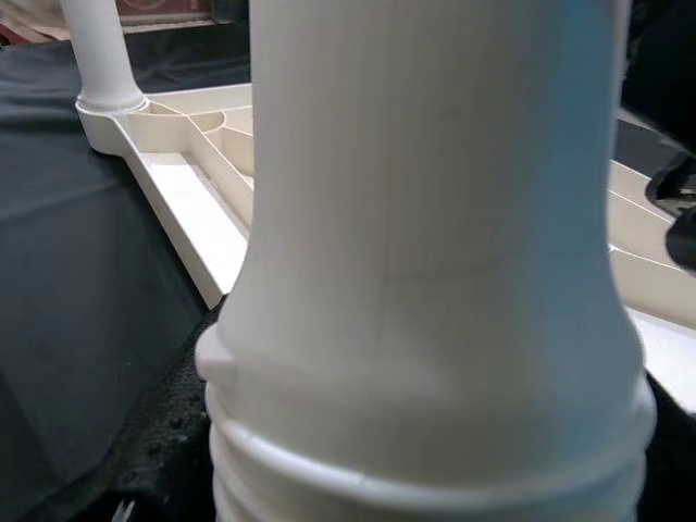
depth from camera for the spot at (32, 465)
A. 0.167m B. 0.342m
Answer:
A. 0.167m
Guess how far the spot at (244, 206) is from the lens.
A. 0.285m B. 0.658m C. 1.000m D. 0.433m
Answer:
A. 0.285m
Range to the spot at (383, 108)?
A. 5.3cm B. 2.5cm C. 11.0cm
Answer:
A. 5.3cm
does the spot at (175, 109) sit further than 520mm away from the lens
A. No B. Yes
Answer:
A. No
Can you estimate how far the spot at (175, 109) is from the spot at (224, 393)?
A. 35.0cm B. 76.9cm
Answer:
A. 35.0cm
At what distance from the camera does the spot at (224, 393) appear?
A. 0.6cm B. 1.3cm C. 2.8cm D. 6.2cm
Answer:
D. 6.2cm
